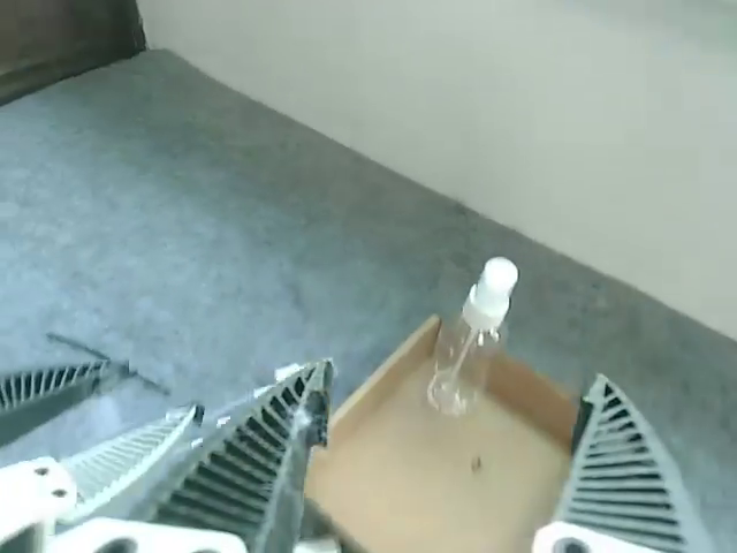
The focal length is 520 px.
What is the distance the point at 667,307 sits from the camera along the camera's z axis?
1.443 feet

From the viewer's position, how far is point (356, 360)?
1.268ft

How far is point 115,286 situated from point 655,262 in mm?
434

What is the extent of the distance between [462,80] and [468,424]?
0.889 feet

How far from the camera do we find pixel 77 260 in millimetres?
428

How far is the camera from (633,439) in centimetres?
10.1

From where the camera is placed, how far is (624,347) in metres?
0.41

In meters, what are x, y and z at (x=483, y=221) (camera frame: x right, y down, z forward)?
(0.096, -0.053, 0.493)

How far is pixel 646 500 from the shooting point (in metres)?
0.09

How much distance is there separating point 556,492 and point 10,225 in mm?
482

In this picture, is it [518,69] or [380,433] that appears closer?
[380,433]

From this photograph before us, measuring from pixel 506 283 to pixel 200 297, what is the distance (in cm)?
25.6

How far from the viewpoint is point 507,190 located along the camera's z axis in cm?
46.7

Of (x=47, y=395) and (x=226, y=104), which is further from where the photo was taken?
(x=226, y=104)

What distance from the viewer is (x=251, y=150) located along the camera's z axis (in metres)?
0.54

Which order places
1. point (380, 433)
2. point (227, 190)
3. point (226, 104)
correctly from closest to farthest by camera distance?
point (380, 433), point (227, 190), point (226, 104)

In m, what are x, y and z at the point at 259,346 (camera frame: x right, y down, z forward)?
(-0.091, 0.051, 0.388)

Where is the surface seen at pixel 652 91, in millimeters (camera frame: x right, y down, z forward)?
(178, -123, 344)

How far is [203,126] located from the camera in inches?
21.94

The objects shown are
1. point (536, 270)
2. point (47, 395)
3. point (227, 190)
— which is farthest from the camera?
point (227, 190)

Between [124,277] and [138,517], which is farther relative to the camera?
[124,277]

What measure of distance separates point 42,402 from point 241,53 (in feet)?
1.55

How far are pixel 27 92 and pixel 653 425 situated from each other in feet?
2.30
